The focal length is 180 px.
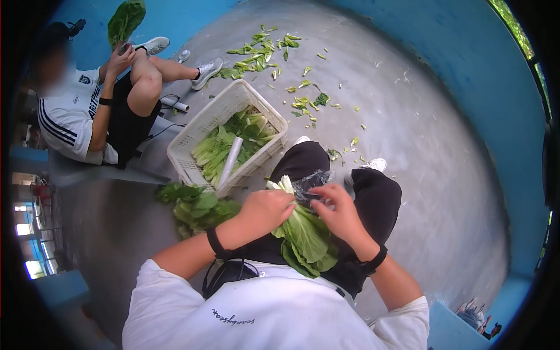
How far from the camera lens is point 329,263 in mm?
371

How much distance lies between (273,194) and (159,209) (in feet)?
3.520

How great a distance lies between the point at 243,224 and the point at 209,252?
0.295ft

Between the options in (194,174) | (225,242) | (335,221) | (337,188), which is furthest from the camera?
(194,174)

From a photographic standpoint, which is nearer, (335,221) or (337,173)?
(335,221)

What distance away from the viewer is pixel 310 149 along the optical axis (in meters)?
0.479

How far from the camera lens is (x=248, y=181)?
3.391 feet

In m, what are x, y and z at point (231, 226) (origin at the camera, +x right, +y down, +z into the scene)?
(-0.098, 0.116, 0.325)

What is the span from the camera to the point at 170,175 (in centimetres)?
109.0

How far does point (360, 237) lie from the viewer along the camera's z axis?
318 millimetres

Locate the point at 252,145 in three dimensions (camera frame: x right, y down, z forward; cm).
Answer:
(-16.6, -11.3, 97.2)

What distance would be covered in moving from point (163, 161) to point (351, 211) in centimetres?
129.4

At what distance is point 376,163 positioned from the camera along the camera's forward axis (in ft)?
3.074

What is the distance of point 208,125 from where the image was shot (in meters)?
0.897

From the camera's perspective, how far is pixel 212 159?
0.931 meters

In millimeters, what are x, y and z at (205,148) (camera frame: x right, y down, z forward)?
(-441, -101, 967)

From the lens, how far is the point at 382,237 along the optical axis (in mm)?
456

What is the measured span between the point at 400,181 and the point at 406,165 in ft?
0.398

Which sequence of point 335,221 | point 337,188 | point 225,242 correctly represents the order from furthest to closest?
point 337,188 → point 335,221 → point 225,242

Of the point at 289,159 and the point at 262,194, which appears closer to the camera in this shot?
the point at 262,194

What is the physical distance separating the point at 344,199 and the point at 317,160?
140 millimetres

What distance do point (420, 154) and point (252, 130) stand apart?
3.782 ft

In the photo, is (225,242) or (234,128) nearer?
(225,242)
